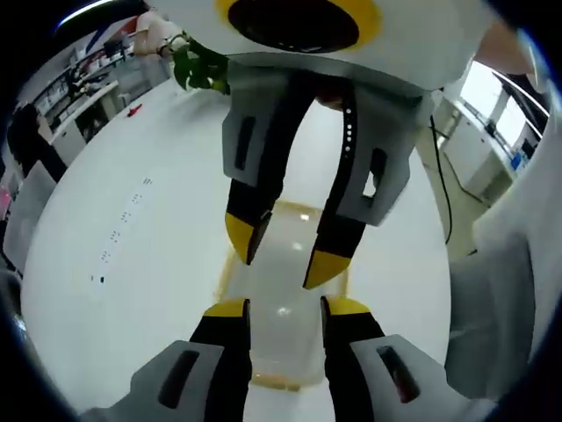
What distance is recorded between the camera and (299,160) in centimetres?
34.3

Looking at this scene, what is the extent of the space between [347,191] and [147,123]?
0.64 metres

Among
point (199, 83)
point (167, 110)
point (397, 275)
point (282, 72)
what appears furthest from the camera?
point (167, 110)

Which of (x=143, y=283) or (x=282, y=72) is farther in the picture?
(x=143, y=283)

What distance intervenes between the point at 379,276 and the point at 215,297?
0.731 feet

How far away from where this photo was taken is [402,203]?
0.31m

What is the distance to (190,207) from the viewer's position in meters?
0.27

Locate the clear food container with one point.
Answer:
[283, 286]

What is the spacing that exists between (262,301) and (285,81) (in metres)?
0.22

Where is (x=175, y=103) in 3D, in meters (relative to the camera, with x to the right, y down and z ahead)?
(-0.391, -0.383, 0.491)

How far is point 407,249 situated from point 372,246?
0.07 meters

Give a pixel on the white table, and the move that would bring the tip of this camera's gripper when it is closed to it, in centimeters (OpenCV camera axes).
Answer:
(132, 264), offset (-23.1, 2.9, 7.9)

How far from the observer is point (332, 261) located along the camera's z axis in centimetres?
10.1

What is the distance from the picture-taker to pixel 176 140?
364 mm

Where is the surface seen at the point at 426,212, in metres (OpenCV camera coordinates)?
(0.289, 0.001, 0.303)

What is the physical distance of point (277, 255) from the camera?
240mm

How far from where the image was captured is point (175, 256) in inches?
8.78

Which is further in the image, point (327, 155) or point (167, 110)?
point (167, 110)

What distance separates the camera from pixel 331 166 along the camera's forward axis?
1.122 feet
